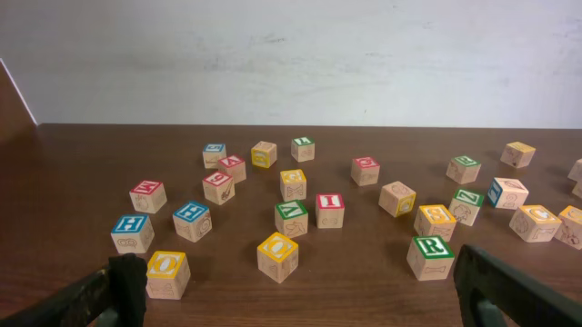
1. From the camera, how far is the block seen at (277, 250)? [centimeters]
Around 28.8cm
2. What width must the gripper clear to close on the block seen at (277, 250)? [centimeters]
Around 4.1cm
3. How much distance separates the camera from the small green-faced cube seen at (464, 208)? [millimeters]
Around 358mm
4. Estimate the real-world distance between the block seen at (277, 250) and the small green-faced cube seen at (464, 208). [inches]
Around 9.3in
